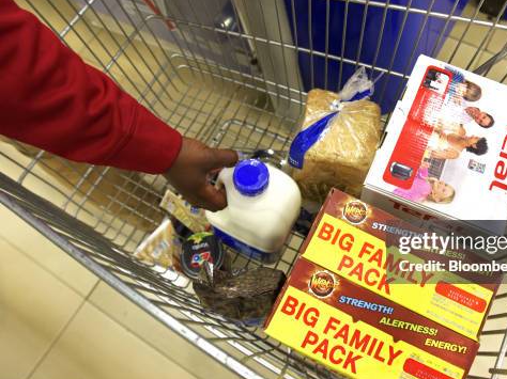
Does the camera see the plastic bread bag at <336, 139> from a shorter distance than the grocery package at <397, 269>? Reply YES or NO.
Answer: NO.
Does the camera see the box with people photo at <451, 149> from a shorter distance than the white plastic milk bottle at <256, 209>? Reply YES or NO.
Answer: YES.
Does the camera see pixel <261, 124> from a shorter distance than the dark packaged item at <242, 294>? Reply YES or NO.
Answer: NO.
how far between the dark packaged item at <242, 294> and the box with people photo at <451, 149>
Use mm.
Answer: 354 mm.
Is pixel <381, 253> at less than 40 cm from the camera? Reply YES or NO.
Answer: NO.
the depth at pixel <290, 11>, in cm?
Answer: 94.4 cm.
